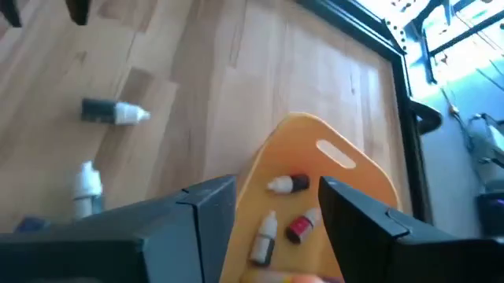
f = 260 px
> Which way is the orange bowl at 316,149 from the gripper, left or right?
Right
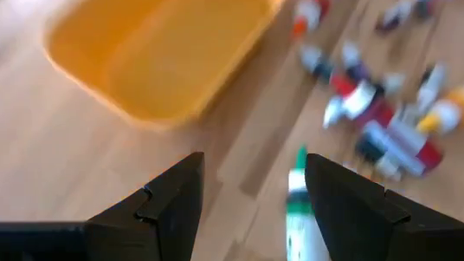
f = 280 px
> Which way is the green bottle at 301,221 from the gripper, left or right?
Right
